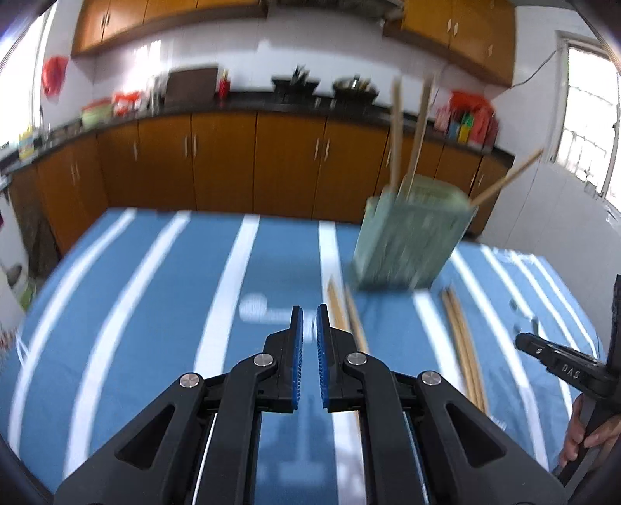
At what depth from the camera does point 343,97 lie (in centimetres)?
129.6

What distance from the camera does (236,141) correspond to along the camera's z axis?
1188 mm

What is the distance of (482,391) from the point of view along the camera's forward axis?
0.190 meters

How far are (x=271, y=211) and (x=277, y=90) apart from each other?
0.792 meters

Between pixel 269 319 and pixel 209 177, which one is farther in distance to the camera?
pixel 209 177

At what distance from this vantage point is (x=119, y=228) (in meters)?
0.338

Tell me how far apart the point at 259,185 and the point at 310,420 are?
1.349 metres

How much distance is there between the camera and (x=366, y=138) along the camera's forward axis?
1241 mm

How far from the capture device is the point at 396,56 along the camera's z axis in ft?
4.309

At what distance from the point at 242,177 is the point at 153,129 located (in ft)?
2.147

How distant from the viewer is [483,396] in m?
0.183

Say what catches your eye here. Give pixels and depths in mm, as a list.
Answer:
- pale green utensil holder (411, 240): 258 mm
- blue-and-white striped cloth (147, 310): 230 mm

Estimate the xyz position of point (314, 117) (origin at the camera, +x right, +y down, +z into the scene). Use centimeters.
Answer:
(2.4, -72.5, 114.9)

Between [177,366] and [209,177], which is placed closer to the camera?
[177,366]

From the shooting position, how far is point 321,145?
1252 millimetres

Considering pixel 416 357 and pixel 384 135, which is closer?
pixel 416 357

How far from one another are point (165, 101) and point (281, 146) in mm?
1094

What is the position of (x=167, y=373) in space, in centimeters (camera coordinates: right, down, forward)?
(-13.7, 11.7, 18.0)
